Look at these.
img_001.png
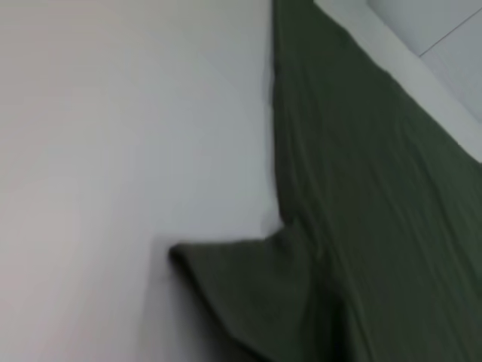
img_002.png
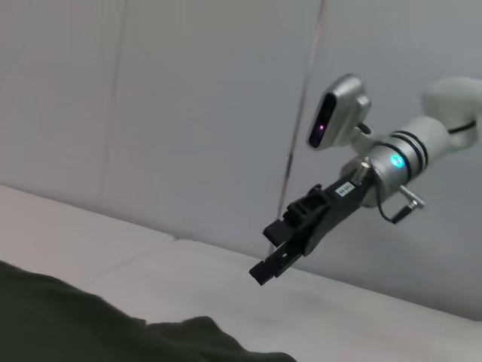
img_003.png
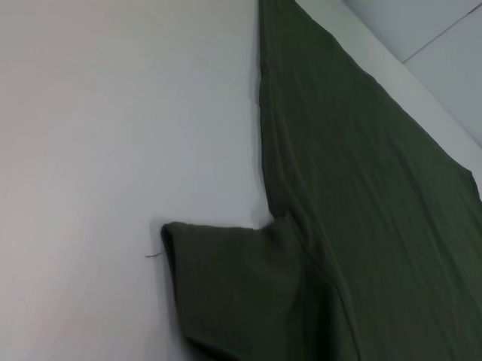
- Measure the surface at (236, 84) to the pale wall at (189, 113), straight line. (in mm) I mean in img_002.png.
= 102
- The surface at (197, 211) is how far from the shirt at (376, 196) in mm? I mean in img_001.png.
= 226
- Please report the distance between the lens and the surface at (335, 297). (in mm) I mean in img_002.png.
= 696
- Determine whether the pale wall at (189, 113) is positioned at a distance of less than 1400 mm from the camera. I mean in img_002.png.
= yes
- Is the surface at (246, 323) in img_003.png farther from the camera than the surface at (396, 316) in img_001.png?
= no
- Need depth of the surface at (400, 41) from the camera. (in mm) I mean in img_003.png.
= 915
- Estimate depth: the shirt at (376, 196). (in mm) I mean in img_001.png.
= 414
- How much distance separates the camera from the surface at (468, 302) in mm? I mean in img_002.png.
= 712
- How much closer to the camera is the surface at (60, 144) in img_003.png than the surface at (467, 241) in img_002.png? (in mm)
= 496
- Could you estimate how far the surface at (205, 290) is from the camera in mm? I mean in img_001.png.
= 215
